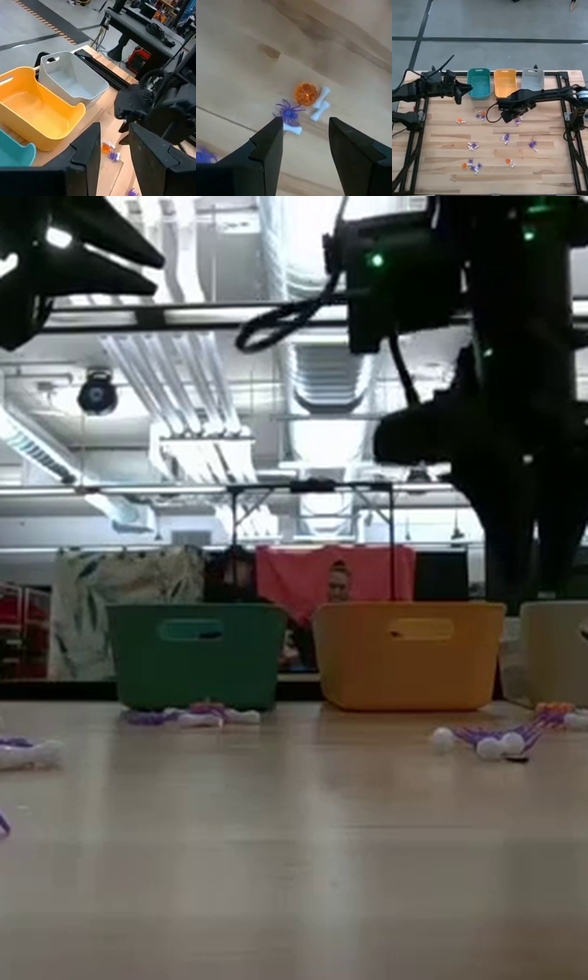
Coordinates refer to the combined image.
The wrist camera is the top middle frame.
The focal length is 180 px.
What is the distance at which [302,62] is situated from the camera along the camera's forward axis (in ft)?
0.582

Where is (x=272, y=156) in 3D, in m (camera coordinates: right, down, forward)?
(-0.009, 0.023, 0.070)

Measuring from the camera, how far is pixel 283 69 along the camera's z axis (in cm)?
17.6

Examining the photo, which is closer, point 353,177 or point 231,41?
point 353,177

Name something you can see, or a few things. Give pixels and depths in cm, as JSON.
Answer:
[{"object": "purple spider", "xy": [289, 113], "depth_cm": 18.8}, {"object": "orange pumpkin", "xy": [306, 93], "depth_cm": 18.5}]

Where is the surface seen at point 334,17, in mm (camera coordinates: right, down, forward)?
(39, -78, 170)

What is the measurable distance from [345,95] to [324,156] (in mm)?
76

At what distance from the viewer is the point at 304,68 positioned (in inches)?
7.05

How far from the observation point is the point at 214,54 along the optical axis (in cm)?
16.4

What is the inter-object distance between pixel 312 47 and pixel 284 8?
0.147ft

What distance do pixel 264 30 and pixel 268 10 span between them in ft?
0.059

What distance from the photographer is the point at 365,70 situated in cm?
18.8

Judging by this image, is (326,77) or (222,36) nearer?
(222,36)

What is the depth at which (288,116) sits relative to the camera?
0.620ft

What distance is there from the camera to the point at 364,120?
0.666ft

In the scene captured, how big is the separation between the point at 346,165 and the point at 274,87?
0.382 feet

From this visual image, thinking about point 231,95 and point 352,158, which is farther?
point 231,95

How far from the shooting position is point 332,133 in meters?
0.096
